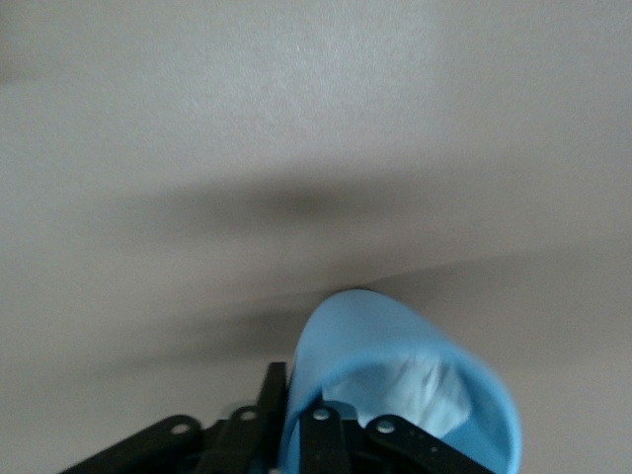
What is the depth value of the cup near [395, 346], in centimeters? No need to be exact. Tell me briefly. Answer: From the viewpoint of this photo, the cup near [395, 346] is 15 cm away.
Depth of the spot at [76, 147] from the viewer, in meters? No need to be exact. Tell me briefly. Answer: The z-distance from the camera to the spot at [76, 147] is 0.19 m.
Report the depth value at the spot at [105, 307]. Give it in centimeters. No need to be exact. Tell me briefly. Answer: The range from the camera to the spot at [105, 307] is 21 cm.
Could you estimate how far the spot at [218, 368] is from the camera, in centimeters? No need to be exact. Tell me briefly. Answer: Measured from the camera, the spot at [218, 368] is 23 cm away.
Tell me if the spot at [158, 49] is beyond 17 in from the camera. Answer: No.
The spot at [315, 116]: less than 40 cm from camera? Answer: Yes.
